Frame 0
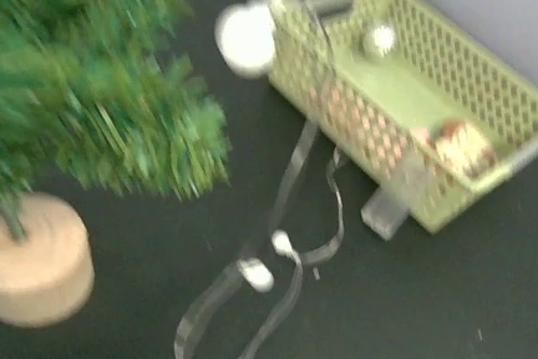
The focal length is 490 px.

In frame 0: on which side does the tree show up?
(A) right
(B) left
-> B
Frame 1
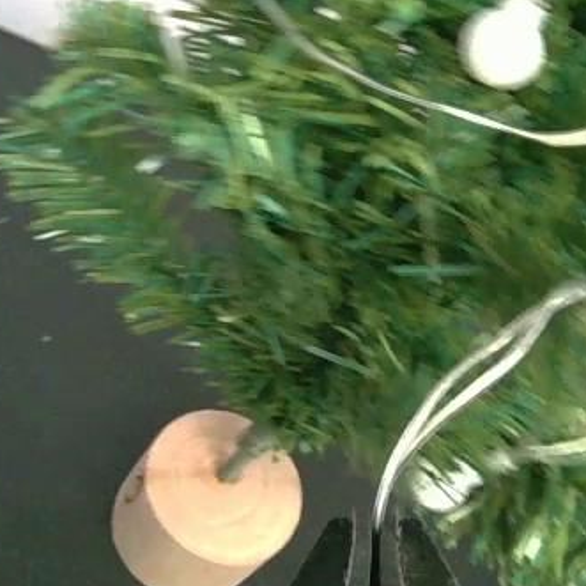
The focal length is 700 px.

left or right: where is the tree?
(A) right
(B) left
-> A
